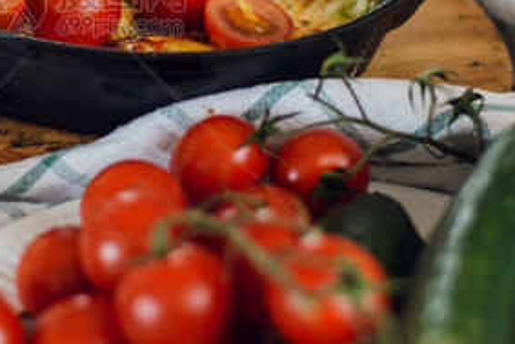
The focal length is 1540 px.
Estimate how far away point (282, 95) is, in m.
0.508
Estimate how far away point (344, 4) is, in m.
0.586
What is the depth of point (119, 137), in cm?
50.8
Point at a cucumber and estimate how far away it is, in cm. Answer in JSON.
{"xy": [377, 230], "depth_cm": 44.8}
